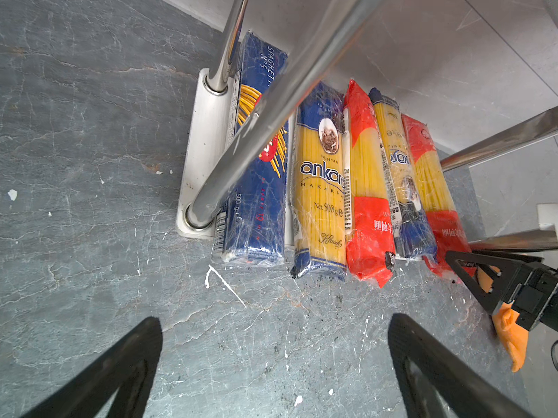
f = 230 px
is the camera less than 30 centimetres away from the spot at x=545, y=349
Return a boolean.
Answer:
False
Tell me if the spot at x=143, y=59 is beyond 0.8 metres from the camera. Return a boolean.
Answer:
False
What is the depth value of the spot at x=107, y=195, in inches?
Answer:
Estimated at 10.2 inches.
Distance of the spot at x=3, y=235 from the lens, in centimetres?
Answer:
Close to 21.5 centimetres.
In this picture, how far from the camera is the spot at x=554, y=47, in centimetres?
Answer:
44.0 centimetres.
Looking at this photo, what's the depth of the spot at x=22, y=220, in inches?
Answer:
The spot at x=22, y=220 sits about 8.8 inches away.
